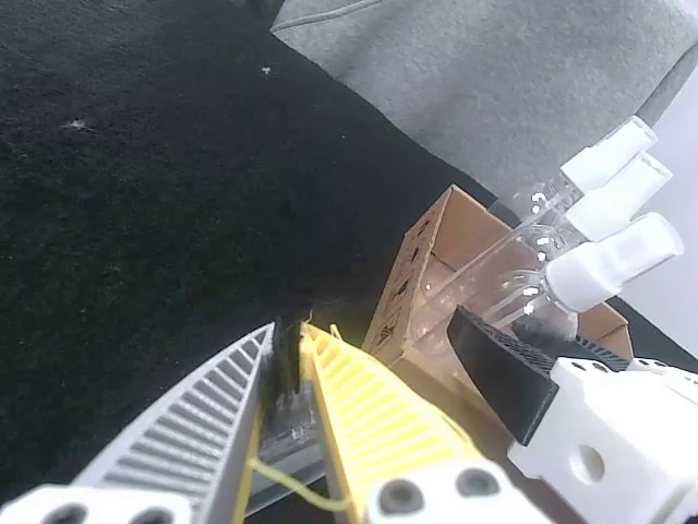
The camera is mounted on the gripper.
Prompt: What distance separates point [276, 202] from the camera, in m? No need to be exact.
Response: The depth is 0.30 m.

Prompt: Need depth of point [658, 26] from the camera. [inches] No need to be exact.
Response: Depth: 18 in.

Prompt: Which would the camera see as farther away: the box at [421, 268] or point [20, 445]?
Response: I'd go with the box at [421, 268].

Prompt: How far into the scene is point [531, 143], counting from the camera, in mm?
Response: The camera is 533 mm from point [531, 143].

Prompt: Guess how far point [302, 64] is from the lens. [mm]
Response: 410 mm.

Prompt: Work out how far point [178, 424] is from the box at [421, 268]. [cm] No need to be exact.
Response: Straight line: 18 cm.

